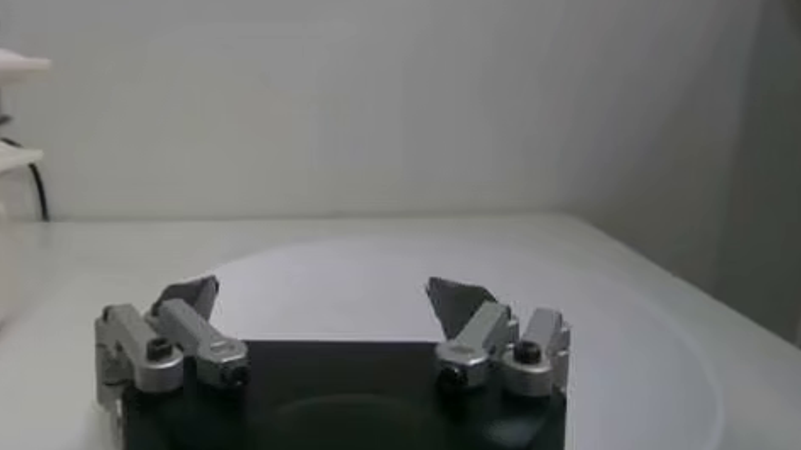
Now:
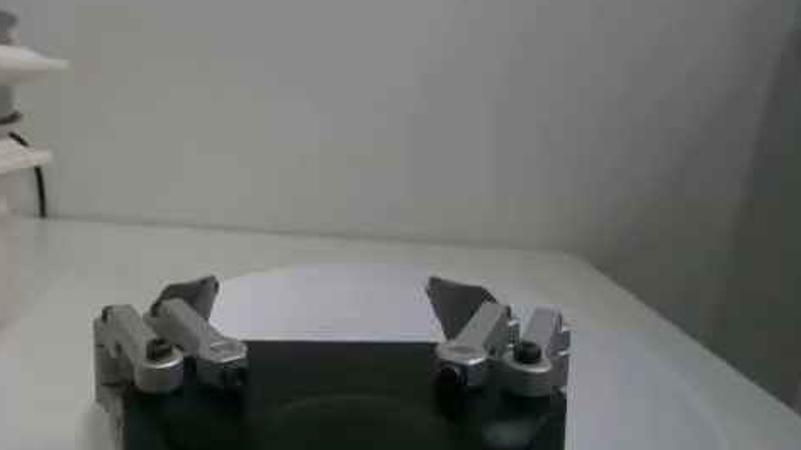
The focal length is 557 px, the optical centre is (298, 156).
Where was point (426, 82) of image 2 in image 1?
[413, 58]
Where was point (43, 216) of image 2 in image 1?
[45, 218]
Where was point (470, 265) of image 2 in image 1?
[469, 236]
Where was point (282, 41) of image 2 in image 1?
[267, 28]
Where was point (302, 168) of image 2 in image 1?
[297, 153]
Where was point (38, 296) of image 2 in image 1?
[43, 295]
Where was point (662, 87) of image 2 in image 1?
[648, 45]
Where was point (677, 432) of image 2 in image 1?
[672, 374]
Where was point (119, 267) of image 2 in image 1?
[122, 262]
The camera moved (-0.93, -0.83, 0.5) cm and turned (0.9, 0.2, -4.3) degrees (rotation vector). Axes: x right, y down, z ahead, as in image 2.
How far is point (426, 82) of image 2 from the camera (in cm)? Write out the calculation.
Match in image 1: (413, 58)
Lens distortion: small
Corrected for the turn = (413, 58) rotated by (-0.9, -0.2, 4.3) degrees = (417, 76)
Parallax in x = 417 - 426 = -9 px, too small to triangulate
Depth by eye ≈ 63.5 cm
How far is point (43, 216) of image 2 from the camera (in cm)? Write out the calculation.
Match in image 1: (45, 218)
Lens distortion: small
Corrected for the turn = (45, 218) rotated by (-0.9, -0.2, 4.3) degrees = (38, 208)
Parallax in y = 208 - 216 = -8 px, too small to triangulate
Depth by eye ≈ 67.9 cm
